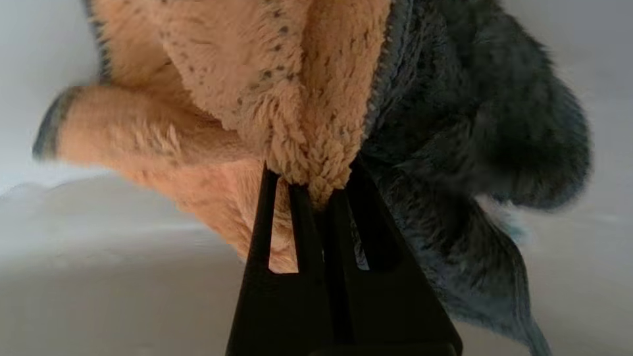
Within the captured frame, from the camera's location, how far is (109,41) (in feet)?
0.41

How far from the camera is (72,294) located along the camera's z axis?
7.58 inches

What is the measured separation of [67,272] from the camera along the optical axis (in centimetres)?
18.9

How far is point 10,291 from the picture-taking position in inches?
7.32

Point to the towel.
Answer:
[246,35]

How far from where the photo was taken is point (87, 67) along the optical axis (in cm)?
13.3

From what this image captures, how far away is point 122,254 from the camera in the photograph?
192mm
